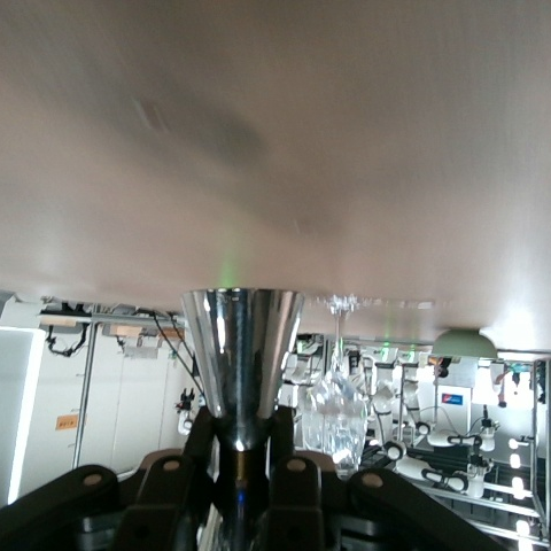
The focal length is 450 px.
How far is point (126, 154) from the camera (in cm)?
15.3
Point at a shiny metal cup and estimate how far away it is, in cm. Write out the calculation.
Pixel: (243, 327)
Endpoints: (242, 289), (242, 450)
Span in pixels = 450 − 289 = 161 px
Actual span ≈ 4.8 cm
Distance from the camera = focal length × actual span ÷ span in pixels = 450 × 4.8 ÷ 161 = 13.4 cm
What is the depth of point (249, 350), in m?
0.133
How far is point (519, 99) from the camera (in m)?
0.102
